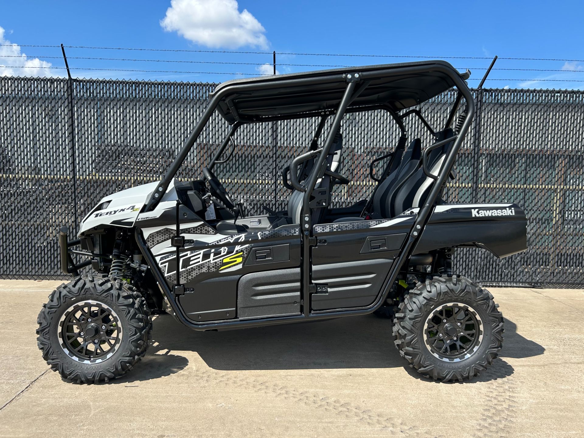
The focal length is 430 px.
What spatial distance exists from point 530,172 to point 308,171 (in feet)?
12.7

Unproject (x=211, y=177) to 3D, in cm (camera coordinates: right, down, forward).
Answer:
(-76, -39, 404)

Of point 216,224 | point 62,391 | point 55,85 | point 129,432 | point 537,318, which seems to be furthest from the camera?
point 55,85

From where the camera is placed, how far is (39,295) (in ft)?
18.2

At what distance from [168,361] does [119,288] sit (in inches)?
32.0

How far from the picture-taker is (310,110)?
4.27 metres

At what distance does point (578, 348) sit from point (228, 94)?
3.93 metres

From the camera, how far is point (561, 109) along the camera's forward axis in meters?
6.16

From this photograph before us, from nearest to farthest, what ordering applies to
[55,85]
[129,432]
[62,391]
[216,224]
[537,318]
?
[129,432], [62,391], [216,224], [537,318], [55,85]

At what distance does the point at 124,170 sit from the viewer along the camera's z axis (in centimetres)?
618

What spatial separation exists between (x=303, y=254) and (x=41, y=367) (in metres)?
2.33

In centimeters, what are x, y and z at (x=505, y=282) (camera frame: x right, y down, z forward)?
(315, 93, 634)

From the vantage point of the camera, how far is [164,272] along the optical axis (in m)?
3.33

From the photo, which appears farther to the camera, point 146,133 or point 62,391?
point 146,133

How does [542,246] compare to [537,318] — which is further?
[542,246]

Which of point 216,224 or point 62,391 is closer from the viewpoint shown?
point 62,391

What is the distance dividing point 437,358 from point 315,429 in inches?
46.9

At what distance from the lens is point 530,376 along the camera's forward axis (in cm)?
348

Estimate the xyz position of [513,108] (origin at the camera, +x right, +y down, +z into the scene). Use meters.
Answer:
(3.16, -1.57, 6.14)

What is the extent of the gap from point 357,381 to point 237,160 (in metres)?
3.78

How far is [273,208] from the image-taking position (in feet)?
20.3

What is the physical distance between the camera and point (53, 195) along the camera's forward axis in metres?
6.20

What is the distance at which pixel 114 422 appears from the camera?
9.05ft
